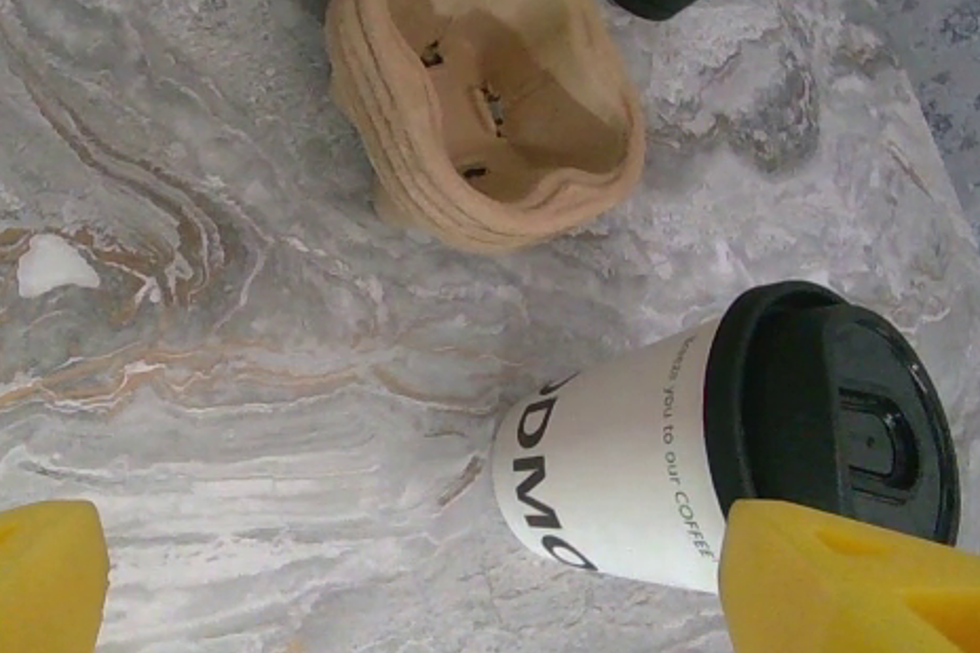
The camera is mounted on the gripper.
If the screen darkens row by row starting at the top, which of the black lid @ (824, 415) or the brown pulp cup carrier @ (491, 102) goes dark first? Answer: the brown pulp cup carrier
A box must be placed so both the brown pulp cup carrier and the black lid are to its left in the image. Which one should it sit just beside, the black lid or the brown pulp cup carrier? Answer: the black lid
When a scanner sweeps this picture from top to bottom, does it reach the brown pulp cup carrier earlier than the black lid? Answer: yes
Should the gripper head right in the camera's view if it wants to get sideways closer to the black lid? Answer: yes
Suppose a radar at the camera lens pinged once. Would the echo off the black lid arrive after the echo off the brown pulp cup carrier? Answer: no
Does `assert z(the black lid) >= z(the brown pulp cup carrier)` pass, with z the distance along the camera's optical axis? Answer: no
